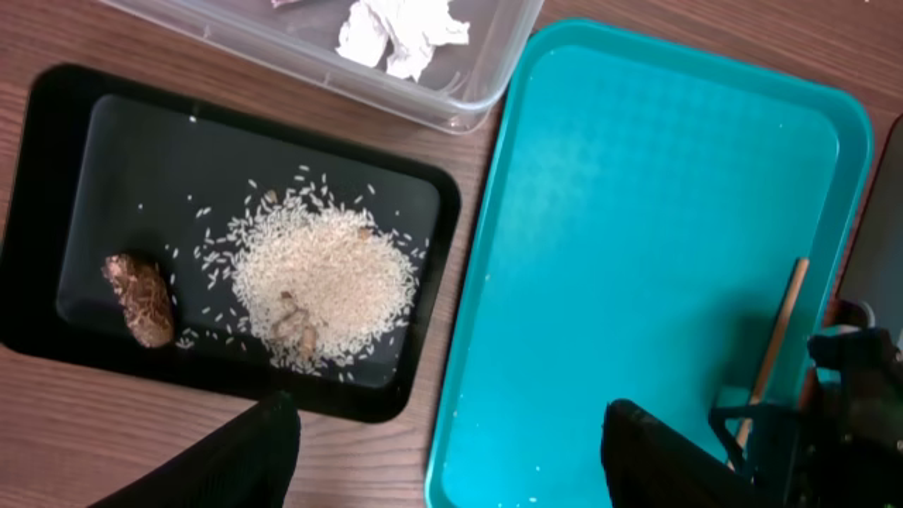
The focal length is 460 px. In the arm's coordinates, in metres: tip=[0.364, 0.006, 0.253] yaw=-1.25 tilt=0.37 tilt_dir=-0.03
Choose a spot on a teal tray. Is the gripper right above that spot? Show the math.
Teal tray: pixel (637, 184)
Spot straight below the gripper: (407, 263)
Error right in the picture ≈ 0.182 m
Error up in the picture ≈ 0.063 m
Picture right, in the arm's axes = (cos(yaw), sin(yaw)) = (cos(-1.25), sin(-1.25)) = (0.315, -0.949)
Picture up, in the arm's axes = (-sin(yaw), cos(yaw)) = (0.949, 0.315)
Move = error right × picture right + error up × picture up = 0.182 × (0.315, -0.949) + 0.063 × (0.949, 0.315) = (0.117, -0.153) m
New position = tip + move = (0.364, 0.006) + (0.117, -0.153) = (0.481, -0.147) m
Length of the move = √(0.117² + (-0.153)²) = 0.193 m
Lined up (within 0.02 m)? 0.193 ≥ 0.02, so no
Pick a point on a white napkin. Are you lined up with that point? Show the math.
White napkin: pixel (402, 33)
Spot straight below the gripper: (407, 263)
Error right in the picture ≈ -0.005 m
Error up in the picture ≈ 0.154 m
Picture right, in the arm's axes = (cos(yaw), sin(yaw)) = (cos(-1.25), sin(-1.25)) = (0.315, -0.949)
Picture up, in the arm's axes = (-sin(yaw), cos(yaw)) = (0.949, 0.315)
Move = error right × picture right + error up × picture up = -0.005 × (0.315, -0.949) + 0.154 × (0.949, 0.315) = (0.145, 0.053) m
New position = tip + move = (0.364, 0.006) + (0.145, 0.053) = (0.509, 0.059) m
Length of the move = √(0.145² + 0.053²) = 0.154 m
Lined up (within 0.02 m)? 0.154 ≥ 0.02, so no
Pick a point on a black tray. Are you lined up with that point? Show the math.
Black tray: pixel (58, 198)
Spot straight below the gripper: (407, 263)
Error right in the picture ≈ -0.234 m
Error up in the picture ≈ 0.046 m
Picture right, in the arm's axes = (cos(yaw), sin(yaw)) = (cos(-1.25), sin(-1.25)) = (0.315, -0.949)
Picture up, in the arm's axes = (-sin(yaw), cos(yaw)) = (0.949, 0.315)
Move = error right × picture right + error up × picture up = -0.234 × (0.315, -0.949) + 0.046 × (0.949, 0.315) = (-0.030, 0.237) m
New position = tip + move = (0.364, 0.006) + (-0.030, 0.237) = (0.334, 0.243) m
Length of the move = √((-0.030)² + 0.237²) = 0.239 m
Lined up (within 0.02 m)? 0.239 ≥ 0.02, so no
